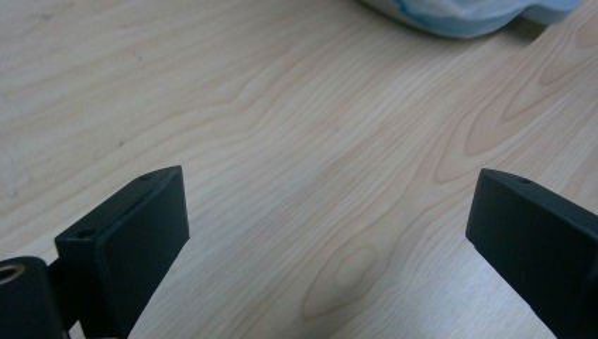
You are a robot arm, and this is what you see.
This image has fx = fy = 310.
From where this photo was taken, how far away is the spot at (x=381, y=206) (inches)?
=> 6 inches
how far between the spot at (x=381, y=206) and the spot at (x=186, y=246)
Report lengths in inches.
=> 4 inches
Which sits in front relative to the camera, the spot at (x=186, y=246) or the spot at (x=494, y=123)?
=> the spot at (x=186, y=246)
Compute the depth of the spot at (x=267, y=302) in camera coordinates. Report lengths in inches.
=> 5 inches
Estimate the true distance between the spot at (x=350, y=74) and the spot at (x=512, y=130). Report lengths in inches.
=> 4 inches
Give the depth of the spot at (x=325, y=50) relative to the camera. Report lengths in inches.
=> 9 inches
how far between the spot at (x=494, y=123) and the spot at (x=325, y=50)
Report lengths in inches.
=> 5 inches
